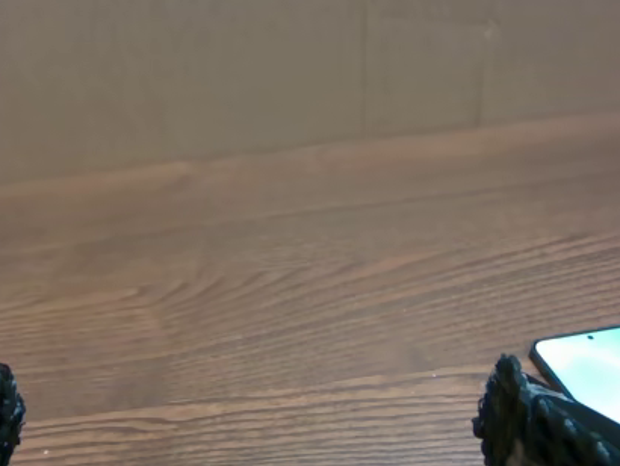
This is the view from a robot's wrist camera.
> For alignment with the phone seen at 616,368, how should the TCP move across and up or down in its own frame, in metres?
right 0.203m; down 0.126m
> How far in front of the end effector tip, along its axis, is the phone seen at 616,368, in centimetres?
~14.1cm
